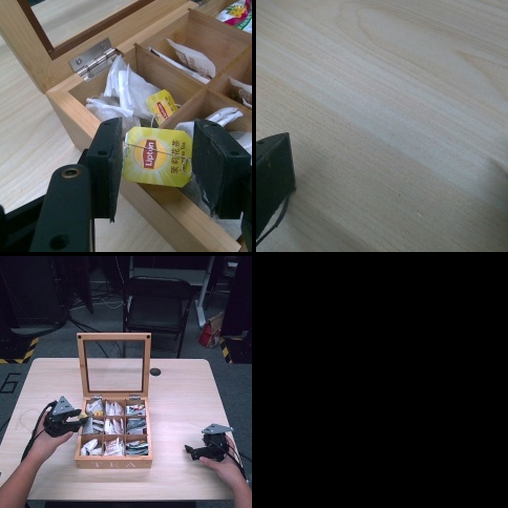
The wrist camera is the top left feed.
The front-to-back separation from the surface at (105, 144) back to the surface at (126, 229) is 0.095m.
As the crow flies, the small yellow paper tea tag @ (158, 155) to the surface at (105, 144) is 0.028m.
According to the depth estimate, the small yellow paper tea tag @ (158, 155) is 0.098m from the camera.
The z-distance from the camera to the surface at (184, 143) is 0.104m.
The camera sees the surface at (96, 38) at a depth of 0.178m.
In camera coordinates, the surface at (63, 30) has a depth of 0.345m.
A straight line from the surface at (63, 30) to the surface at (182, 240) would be 0.326m long.
